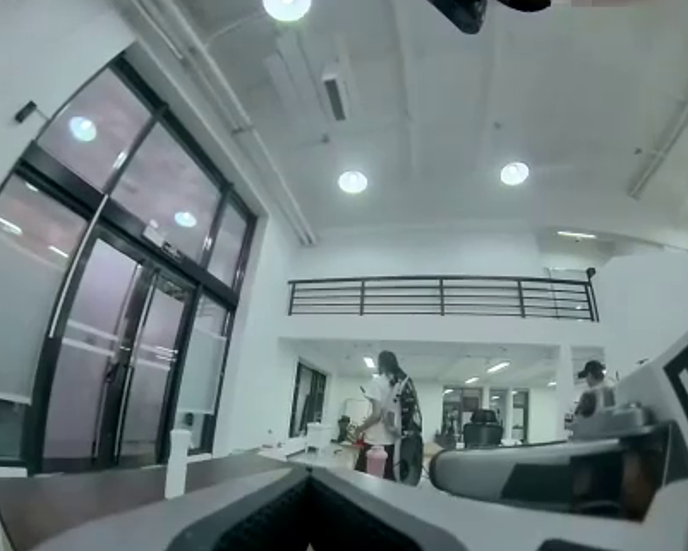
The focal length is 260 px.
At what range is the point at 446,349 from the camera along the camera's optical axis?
4.127 meters

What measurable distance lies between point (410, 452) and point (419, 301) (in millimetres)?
2876

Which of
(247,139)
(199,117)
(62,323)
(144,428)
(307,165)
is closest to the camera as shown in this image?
(62,323)

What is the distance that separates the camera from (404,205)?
503.4 centimetres

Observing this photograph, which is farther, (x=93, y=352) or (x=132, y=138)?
(x=132, y=138)

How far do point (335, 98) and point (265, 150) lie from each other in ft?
4.098

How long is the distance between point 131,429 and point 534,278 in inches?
239.49

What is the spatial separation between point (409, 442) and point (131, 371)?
2.754 meters

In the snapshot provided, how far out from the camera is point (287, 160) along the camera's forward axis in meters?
4.424

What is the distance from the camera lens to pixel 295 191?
16.335ft

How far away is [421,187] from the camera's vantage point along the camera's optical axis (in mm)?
4680

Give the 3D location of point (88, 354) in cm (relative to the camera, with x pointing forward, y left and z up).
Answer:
(162.0, 233.9, -60.4)

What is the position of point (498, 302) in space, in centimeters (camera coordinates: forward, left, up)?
(403.1, -252.2, -35.4)

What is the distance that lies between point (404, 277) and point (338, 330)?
142.6 cm

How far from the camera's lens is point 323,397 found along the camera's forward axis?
579.6 centimetres

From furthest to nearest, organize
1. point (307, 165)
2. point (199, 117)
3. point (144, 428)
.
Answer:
point (307, 165), point (199, 117), point (144, 428)

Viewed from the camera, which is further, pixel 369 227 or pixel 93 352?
pixel 369 227

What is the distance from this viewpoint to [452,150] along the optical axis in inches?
158.50

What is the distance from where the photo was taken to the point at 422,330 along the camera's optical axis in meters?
4.012

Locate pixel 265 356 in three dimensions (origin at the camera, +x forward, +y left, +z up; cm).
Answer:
(394.5, 128.3, -130.0)

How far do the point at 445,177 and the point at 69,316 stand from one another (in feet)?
17.667

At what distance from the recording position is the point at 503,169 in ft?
12.083

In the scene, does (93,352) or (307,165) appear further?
(307,165)
